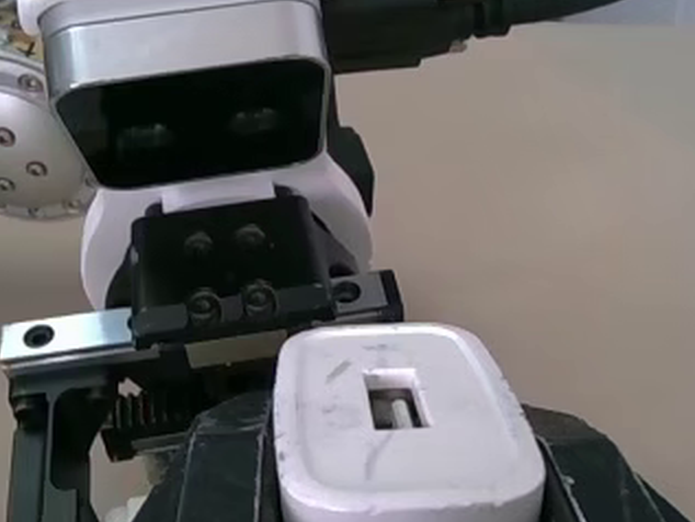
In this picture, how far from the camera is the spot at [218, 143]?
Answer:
About 15.6 centimeters.
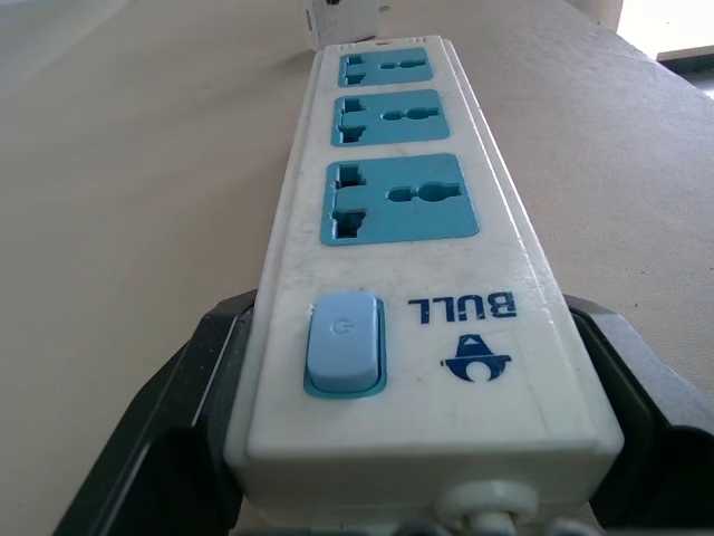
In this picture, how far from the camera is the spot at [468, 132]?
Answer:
About 11.6 centimeters.
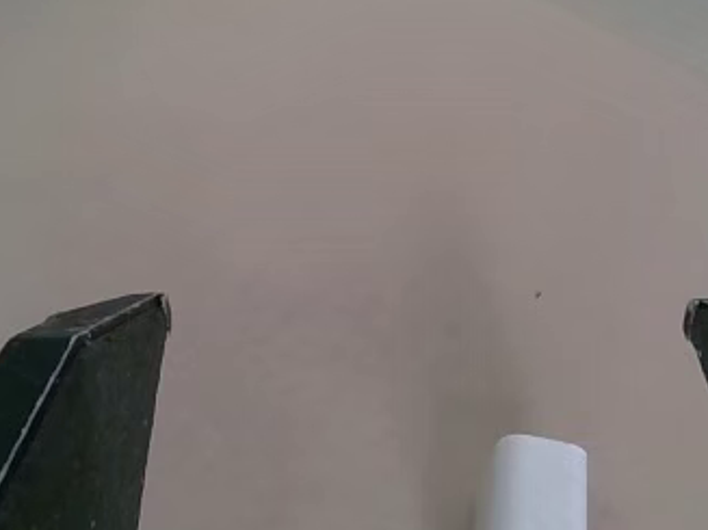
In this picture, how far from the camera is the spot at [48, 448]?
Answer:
About 6.8 centimeters.
